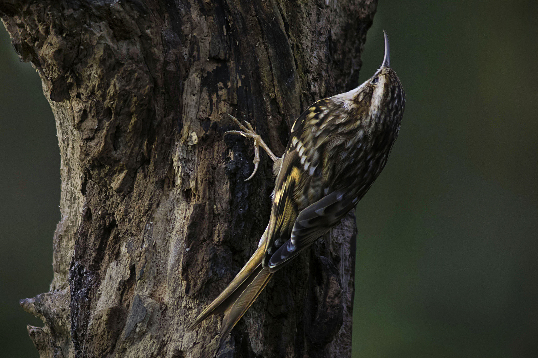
**distance camera the treecreeper
Use cm. Reply in plain English.**
The depth of the treecreeper is 17.8 centimetres.

**Longest side of the treecreeper — how long (cm)? Reply in plain English.**
Measured along its longest side, the treecreeper is about 12.7 centimetres.

